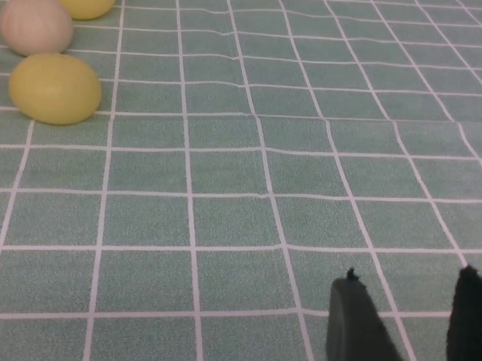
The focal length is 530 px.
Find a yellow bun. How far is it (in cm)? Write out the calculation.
Pixel: (55, 84)
Opposite edges: (9, 88), (101, 88)
Apparent span = 101 - 9 = 92 px
Actual span: about 5.6 cm
Distance from the camera = focal length * actual span / apparent span = 530 * 5.6 / 92 = 32.3 cm
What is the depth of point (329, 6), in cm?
49.8
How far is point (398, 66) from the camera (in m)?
0.427
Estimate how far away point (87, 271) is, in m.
0.261
